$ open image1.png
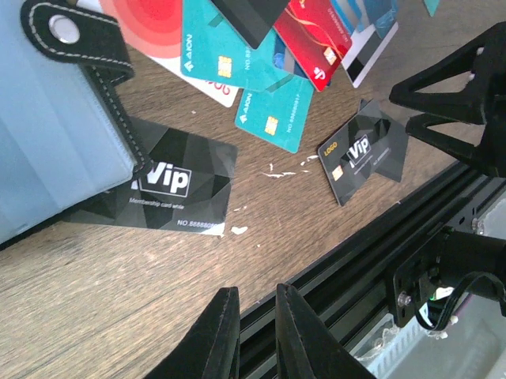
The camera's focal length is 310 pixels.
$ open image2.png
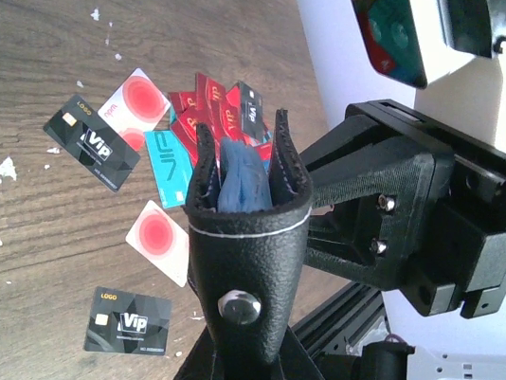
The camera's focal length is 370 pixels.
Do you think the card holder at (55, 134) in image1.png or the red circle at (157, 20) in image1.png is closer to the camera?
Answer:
The card holder.
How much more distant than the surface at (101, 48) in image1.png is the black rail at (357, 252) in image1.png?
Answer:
15.4cm.
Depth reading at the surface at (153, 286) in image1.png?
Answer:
16.5cm.
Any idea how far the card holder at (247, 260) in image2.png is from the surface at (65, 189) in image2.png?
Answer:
30.7cm.
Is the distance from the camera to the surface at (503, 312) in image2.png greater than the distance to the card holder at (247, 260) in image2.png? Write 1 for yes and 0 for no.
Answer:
1
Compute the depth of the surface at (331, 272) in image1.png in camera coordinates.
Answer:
25.6cm.
